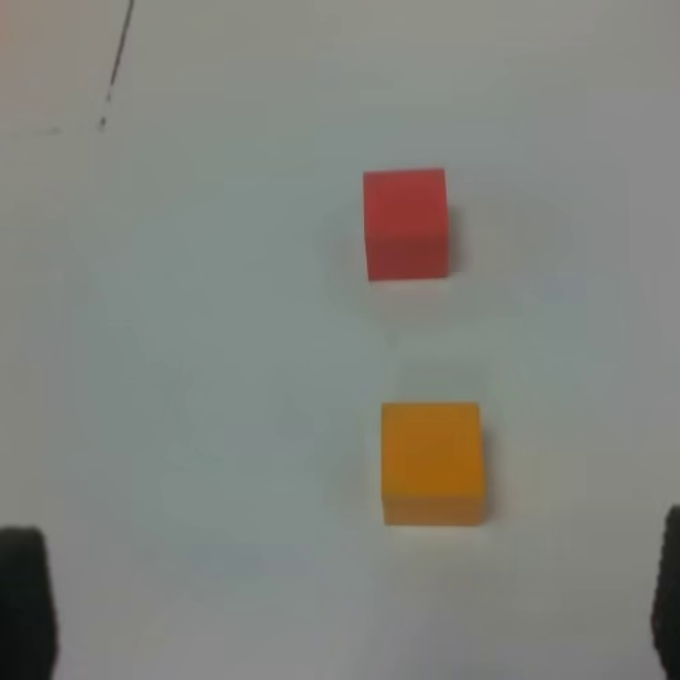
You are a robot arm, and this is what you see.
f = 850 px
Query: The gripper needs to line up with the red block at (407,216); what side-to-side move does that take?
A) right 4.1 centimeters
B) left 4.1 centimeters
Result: A
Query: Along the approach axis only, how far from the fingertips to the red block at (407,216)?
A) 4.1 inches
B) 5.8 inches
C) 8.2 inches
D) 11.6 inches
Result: D
